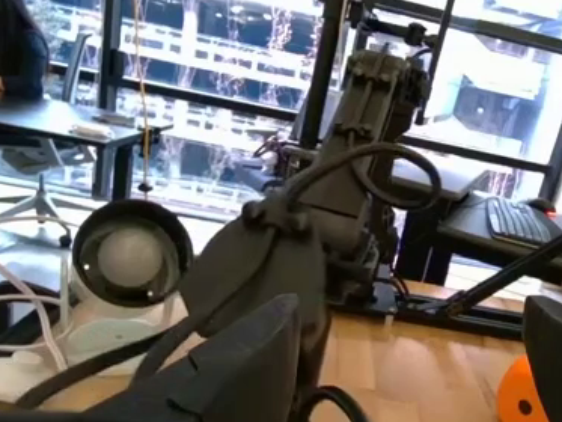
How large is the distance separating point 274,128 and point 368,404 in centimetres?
268.2

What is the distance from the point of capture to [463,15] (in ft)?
9.433

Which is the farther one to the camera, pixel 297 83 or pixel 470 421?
pixel 297 83

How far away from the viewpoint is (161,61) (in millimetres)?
3060

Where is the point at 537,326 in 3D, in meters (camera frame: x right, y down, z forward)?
(0.052, 0.023, 0.091)

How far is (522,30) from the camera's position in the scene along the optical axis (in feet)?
9.399

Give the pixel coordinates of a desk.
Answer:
(2,107)

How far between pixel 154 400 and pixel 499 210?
1477 mm

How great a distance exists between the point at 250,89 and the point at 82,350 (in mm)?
2661

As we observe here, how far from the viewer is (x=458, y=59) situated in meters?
2.934

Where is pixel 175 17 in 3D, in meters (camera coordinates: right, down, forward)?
(-0.589, -1.114, 2.986)

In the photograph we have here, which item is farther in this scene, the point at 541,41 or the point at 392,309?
the point at 541,41

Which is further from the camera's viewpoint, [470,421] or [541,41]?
[541,41]

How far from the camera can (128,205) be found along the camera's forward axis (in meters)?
0.551

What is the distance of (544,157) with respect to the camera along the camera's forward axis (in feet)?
9.959

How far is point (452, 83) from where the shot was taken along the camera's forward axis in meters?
2.973

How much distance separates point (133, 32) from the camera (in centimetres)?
302.7

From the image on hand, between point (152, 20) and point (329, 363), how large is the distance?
282.8cm
